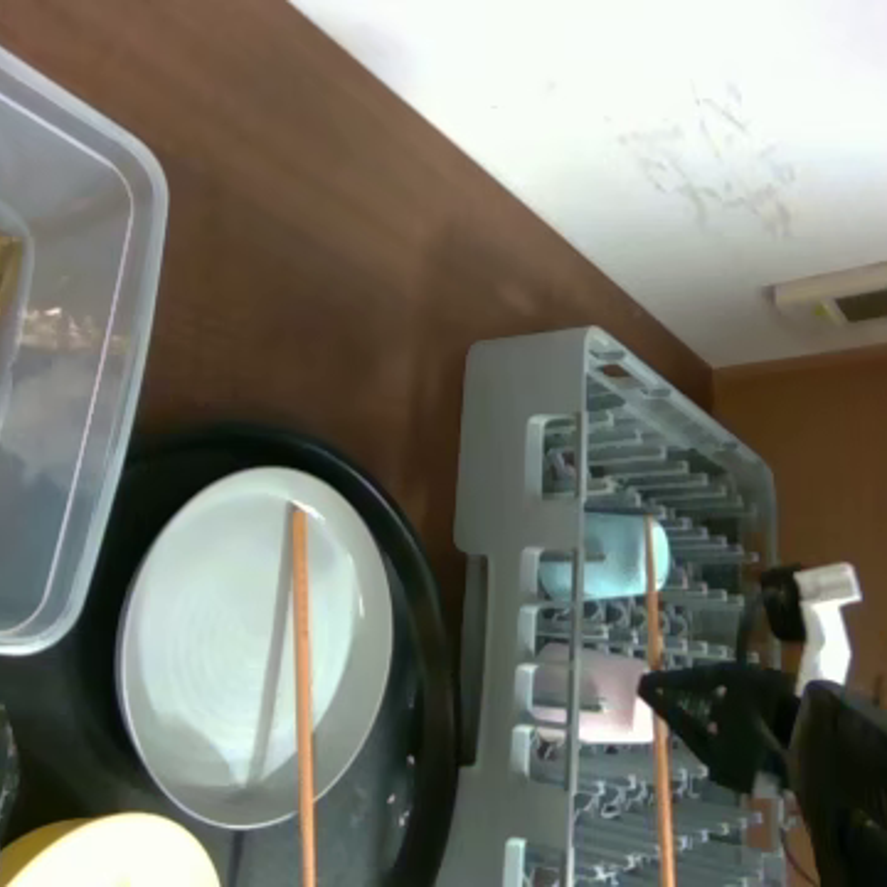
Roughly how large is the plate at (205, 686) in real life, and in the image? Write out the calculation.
Physical size ~ 18.6 cm
Edge pixels: (198, 816), (311, 477)
Apparent size = sqrt((311 - 198)**2 + (816 - 477)**2) = 357 px
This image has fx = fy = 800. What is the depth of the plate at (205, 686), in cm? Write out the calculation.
Depth = focal length * physical size / apparent size = 800 * 18.6 / 357 = 41.7 cm
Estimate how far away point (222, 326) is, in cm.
45.4
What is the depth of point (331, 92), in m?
0.544
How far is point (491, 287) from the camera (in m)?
0.685
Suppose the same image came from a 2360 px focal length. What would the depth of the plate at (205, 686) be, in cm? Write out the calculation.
Depth = focal length * physical size / apparent size = 2360 * 18.6 / 357 = 123.0 cm
